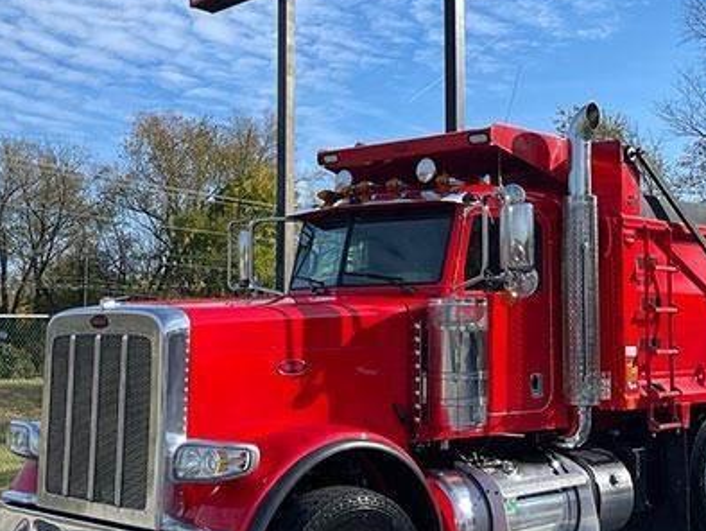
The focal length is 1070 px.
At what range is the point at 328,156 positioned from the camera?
25.4 ft

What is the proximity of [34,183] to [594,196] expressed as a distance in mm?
59959

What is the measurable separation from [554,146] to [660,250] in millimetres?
1109

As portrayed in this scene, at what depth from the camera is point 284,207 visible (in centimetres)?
1280

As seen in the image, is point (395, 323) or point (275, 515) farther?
point (395, 323)

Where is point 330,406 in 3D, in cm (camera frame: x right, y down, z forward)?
(-11, 74, 572)

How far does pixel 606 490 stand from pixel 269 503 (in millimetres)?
2879

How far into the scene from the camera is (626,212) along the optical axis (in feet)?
23.6

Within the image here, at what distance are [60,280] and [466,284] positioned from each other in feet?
196

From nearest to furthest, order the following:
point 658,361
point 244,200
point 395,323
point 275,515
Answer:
point 275,515, point 395,323, point 658,361, point 244,200

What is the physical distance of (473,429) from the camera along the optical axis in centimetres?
624

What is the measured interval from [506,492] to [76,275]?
59.2m

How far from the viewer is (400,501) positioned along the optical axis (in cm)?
572

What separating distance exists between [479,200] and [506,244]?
53 centimetres

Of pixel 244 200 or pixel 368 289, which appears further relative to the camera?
pixel 244 200

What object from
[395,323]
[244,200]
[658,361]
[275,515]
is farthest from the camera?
[244,200]

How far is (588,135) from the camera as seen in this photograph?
6915 mm

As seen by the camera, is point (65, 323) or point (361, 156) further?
point (361, 156)

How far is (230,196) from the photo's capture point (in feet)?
182

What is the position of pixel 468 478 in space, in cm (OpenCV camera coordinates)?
(67, 122, 618)

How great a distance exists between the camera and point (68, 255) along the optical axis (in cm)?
6347

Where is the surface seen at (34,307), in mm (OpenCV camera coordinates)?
(-17954, 2338, 63407)

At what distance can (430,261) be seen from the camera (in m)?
6.42
